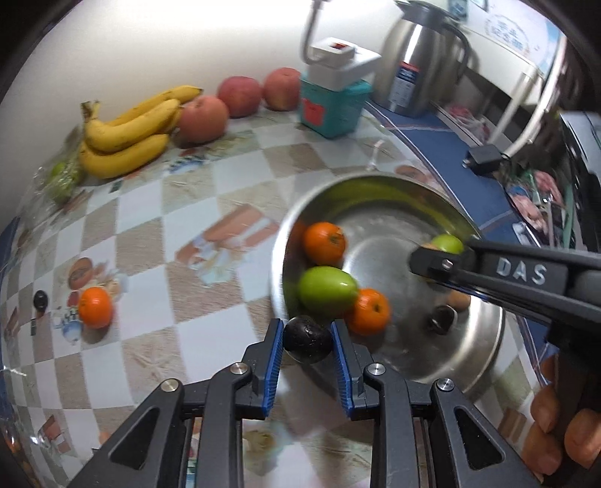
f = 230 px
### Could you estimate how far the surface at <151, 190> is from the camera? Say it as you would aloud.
Two hundred twenty-seven millimetres

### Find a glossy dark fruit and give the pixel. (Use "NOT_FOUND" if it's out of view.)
<307, 338>

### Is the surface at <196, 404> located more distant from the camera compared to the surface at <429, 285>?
No

